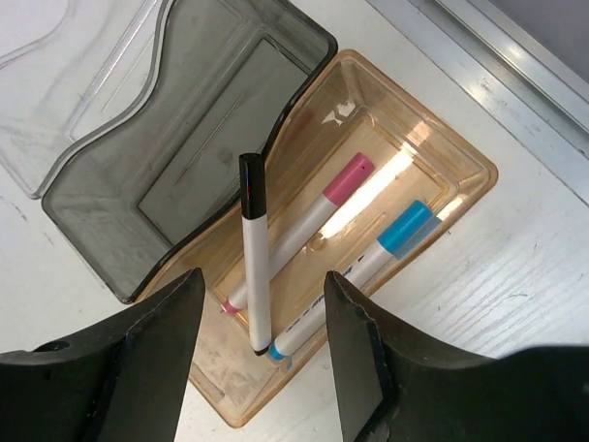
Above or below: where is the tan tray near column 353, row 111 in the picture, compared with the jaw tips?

In the picture, the tan tray near column 353, row 111 is above the jaw tips.

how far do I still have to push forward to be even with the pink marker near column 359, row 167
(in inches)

3.1 in or so.

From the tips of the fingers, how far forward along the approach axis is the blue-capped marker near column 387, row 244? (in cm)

The blue-capped marker near column 387, row 244 is 4.4 cm ahead.

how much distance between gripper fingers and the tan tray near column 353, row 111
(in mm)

I'd put it at 117 mm.

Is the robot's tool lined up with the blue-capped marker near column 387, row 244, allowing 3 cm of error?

No

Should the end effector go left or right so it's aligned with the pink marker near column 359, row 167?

For the pink marker near column 359, row 167, it's right.

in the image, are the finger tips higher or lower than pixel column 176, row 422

In the image, the finger tips appear higher than pixel column 176, row 422.

